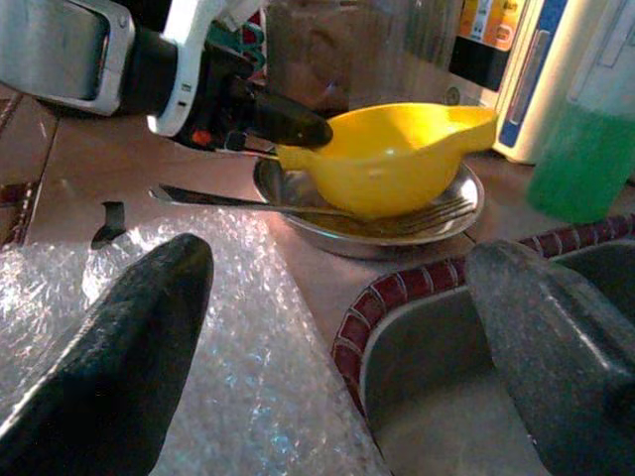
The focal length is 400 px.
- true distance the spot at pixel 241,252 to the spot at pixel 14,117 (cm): 35.5
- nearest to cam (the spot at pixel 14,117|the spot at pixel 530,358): spot at pixel 530,358
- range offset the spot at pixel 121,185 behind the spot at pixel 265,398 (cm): 15.9
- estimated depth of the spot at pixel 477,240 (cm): 28.1
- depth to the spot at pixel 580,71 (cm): 27.2
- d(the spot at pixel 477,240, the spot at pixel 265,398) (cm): 19.5
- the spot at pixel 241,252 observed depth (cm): 23.1
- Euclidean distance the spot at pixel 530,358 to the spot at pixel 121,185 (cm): 31.4
